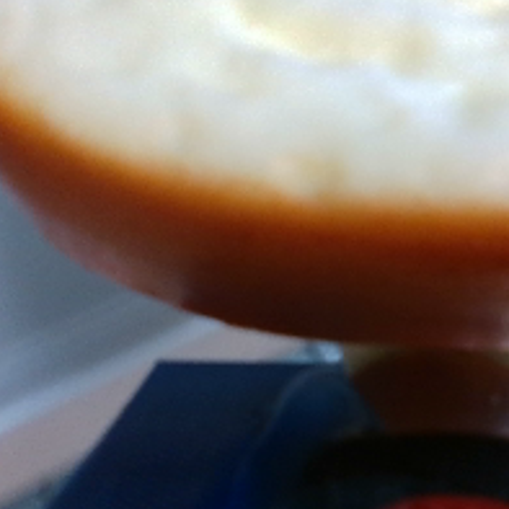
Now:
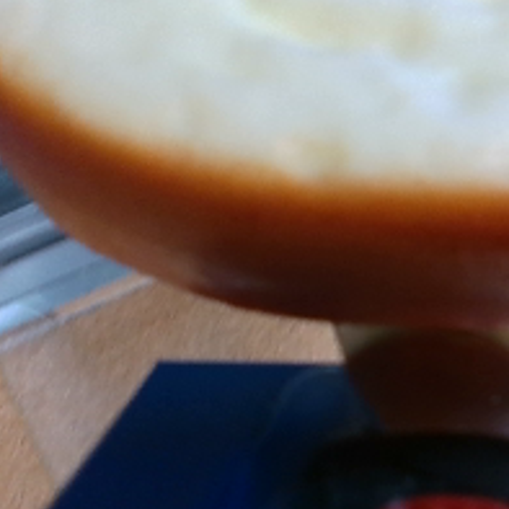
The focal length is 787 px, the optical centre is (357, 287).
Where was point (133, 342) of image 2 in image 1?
out of view
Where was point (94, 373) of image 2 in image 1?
out of view
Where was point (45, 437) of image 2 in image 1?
out of view
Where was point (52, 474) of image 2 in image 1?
out of view
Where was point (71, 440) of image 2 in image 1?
out of view
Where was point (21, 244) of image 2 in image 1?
out of view
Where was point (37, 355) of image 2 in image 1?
out of view
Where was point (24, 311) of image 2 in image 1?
out of view
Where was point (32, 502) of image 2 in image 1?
out of view
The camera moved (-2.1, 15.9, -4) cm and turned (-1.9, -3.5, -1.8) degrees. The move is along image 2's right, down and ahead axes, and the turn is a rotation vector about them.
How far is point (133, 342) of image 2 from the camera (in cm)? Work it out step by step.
Same point in image 1: out of view, so can't triangulate
Depth by eye ≈ 37.6 cm
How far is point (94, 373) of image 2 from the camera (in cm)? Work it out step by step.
Same point in image 1: out of view, so can't triangulate
Depth by eye ≈ 37.1 cm
